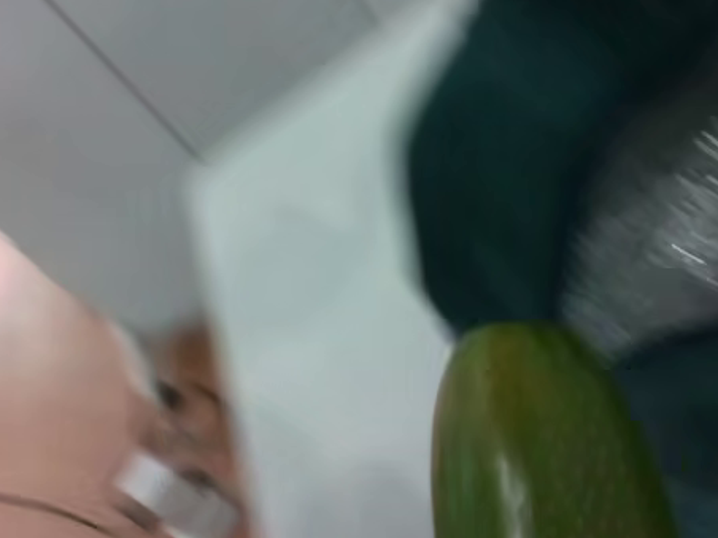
(1) Kindly provide the distance between point (100, 51) and point (375, 26).
(a) 0.64m
(b) 0.35m
Solution: (b)
(2) Okay, point (321, 49) versus point (405, 441): which one's closer to the camera?
(a) point (405, 441)
(b) point (321, 49)
Solution: (a)
(3) Which is closer to the camera if you compare point (23, 394) and point (283, 283)?
(a) point (23, 394)
(b) point (283, 283)
Solution: (b)
(4) Camera distance of point (100, 51)?
(a) 0.59m
(b) 1.20m
(c) 4.91m
(d) 2.42m
Solution: (b)
(5) Estimate the real-world distance between point (405, 441) and point (321, 49).
(a) 1.47m
(b) 0.84m
Solution: (b)
(6) So how far away from us is point (375, 26) in this picture?
(a) 0.57m
(b) 1.21m
(c) 0.26m
(d) 2.59m
Solution: (b)
(7) What is the Euclidean distance between point (283, 283) and point (23, 394)?
(a) 0.90m
(b) 1.32m
Solution: (b)
